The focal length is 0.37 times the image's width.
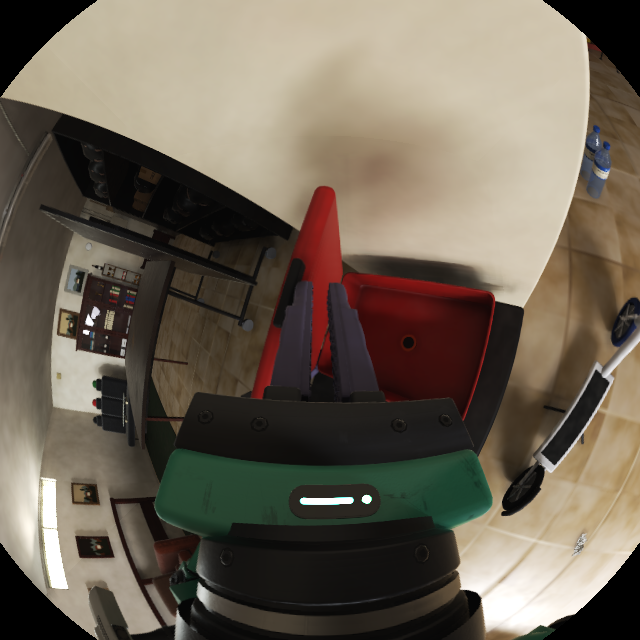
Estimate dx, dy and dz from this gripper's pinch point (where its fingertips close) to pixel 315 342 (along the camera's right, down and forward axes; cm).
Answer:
(-0.6, 5.1, 16.4)

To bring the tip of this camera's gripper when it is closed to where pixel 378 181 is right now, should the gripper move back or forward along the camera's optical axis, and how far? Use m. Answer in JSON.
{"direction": "forward", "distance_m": 0.046}

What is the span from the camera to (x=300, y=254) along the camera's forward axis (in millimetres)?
171

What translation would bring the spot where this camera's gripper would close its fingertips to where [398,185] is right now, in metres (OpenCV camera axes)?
(0.082, -0.120, 0.040)

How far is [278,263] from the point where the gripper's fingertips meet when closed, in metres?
1.575

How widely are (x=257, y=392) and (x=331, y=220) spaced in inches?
6.13

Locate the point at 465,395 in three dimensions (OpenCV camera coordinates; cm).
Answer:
(23.9, 12.4, 32.2)

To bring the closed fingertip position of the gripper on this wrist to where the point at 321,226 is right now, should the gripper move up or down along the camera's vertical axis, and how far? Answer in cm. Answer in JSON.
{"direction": "up", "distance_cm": 5.3}

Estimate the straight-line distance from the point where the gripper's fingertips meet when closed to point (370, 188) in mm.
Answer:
153

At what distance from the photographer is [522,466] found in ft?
1.733

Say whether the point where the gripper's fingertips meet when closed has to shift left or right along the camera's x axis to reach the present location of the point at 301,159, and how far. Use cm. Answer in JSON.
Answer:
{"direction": "left", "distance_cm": 2.0}

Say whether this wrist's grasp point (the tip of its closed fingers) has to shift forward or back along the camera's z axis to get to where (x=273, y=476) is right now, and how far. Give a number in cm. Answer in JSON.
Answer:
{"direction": "back", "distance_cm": 12.5}

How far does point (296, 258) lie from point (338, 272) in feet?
0.705

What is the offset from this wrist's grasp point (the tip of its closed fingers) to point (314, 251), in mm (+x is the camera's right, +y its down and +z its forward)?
(-4, -33, 7)

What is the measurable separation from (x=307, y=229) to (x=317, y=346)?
22.9 cm

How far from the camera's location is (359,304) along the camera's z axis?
19.31 inches

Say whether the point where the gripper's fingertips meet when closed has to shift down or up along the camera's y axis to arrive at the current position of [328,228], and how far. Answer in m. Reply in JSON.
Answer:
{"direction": "up", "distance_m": 0.059}

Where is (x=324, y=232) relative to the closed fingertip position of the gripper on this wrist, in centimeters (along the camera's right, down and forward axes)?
(0.4, -5.1, 1.4)

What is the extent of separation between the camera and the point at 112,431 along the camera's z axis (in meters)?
3.289

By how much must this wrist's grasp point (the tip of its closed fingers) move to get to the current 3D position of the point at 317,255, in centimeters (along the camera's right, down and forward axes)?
(-0.2, -3.2, 1.5)
